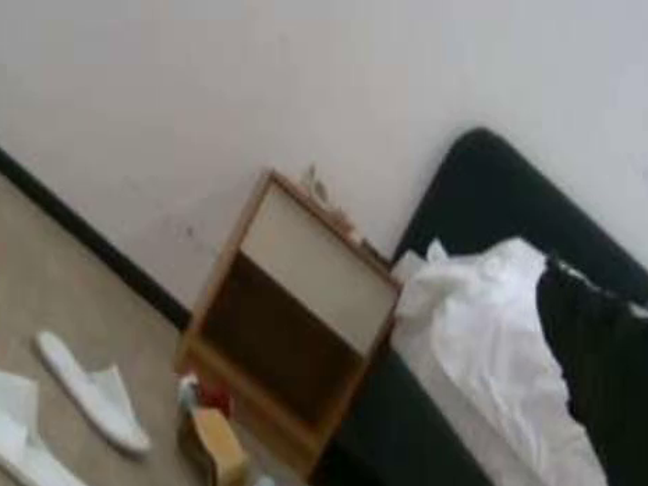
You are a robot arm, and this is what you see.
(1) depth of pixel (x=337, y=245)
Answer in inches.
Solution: 65.1 inches
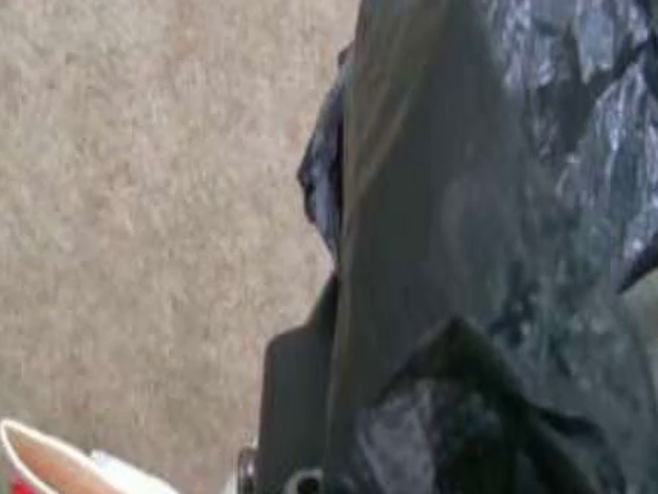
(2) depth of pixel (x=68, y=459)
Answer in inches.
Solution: 13.1 inches
